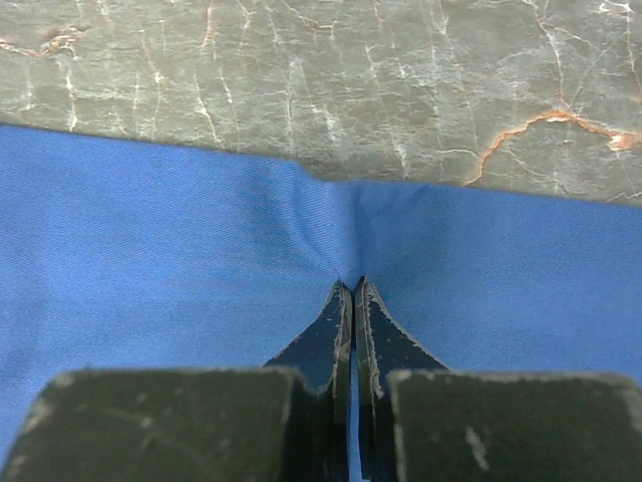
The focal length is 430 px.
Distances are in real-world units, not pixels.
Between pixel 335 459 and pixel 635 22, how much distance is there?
0.174 metres

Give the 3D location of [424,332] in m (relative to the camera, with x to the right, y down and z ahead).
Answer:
(0.037, 0.033, 0.152)

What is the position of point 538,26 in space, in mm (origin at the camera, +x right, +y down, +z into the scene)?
(76, -75, 144)

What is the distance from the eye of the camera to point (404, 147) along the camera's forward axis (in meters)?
0.150

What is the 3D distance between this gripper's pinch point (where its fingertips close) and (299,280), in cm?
2.0

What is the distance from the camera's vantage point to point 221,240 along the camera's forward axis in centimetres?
15.2

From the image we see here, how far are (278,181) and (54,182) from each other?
7.5cm

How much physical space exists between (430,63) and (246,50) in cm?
6.3

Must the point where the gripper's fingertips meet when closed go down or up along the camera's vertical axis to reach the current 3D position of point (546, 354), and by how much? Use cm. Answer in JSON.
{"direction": "down", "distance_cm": 2.4}

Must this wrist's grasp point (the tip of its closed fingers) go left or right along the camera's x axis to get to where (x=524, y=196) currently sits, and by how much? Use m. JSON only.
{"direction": "right", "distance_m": 0.060}

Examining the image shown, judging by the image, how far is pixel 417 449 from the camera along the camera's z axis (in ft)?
0.096

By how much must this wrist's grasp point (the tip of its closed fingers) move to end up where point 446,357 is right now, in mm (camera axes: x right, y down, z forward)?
(33, 25, 3)

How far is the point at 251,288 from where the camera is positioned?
0.154 metres

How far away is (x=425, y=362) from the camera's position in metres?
0.078

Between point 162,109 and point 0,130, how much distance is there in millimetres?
53

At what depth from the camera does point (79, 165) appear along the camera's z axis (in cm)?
15.3

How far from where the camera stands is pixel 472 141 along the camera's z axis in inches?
5.88

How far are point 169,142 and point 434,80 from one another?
0.307 ft

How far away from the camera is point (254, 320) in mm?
156

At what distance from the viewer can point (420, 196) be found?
148 millimetres

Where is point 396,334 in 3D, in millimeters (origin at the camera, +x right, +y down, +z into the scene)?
(17, 20, 93)
